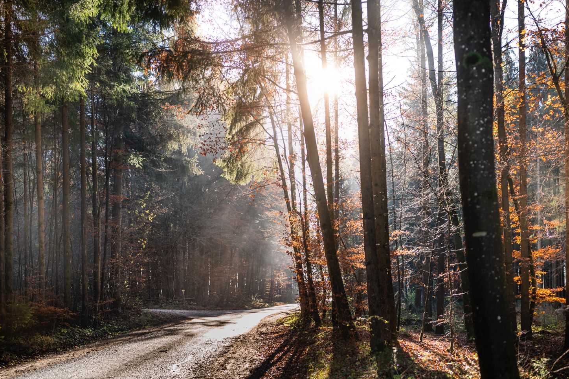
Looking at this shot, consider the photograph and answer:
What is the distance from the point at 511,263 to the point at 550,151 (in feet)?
11.3

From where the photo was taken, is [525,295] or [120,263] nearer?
[525,295]

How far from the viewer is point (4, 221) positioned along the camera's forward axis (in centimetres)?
1109

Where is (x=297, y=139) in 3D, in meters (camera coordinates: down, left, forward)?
(-2.25, -0.60, 15.19)

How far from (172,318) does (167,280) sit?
40.5ft

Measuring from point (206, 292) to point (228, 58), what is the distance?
25.3m

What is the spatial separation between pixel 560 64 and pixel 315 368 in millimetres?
16322

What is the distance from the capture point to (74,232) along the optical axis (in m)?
28.3

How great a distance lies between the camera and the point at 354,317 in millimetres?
11067

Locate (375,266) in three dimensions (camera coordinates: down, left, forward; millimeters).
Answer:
(1635, -1938, 7083)

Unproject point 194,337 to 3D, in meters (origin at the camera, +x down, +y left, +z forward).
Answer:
(4.87, 2.95, 11.02)

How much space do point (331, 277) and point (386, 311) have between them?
1.74 m

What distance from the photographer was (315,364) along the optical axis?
7.46m

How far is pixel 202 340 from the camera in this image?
10.6m

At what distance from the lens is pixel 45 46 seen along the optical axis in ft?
34.3

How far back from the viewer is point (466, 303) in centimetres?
1222

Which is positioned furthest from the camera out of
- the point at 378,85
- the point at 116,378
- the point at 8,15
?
the point at 8,15

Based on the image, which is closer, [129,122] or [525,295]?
[525,295]

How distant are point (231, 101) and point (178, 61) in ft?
9.13

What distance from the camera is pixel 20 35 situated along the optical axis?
995 centimetres

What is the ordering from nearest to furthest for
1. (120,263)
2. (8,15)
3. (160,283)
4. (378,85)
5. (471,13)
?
(471,13)
(378,85)
(8,15)
(120,263)
(160,283)

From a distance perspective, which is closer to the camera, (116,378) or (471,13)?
(471,13)

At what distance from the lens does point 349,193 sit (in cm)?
3103
